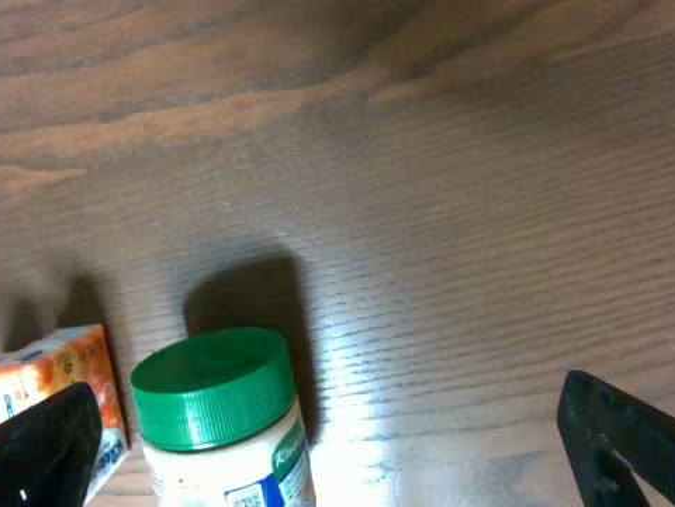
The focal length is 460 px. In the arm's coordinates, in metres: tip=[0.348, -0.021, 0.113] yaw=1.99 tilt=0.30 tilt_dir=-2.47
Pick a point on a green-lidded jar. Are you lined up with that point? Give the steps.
Green-lidded jar: pixel (218, 414)
Going straight down, the gripper lands at: (340, 288)
Gap right in the image ≈ -0.040 m
Gap up in the image ≈ -0.031 m
Image right, in the arm's axes = (cos(yaw), sin(yaw)) = (cos(1.99), sin(1.99)) = (-0.407, 0.913)
Image up, in the arm's axes = (-sin(yaw), cos(yaw)) = (-0.913, -0.407)
Move = gap right × image right + gap up × image up = -0.040 × (-0.407, 0.913) + (-0.031) × (-0.913, -0.407) = (0.045, -0.024) m
Target = tip + move = (0.348, -0.021) + (0.045, -0.024) = (0.393, -0.045) m
Length of the move = √(0.045² + (-0.024)²) = 0.051 m
Lined up (within 0.02 m)? 0.051 ≥ 0.02, so no
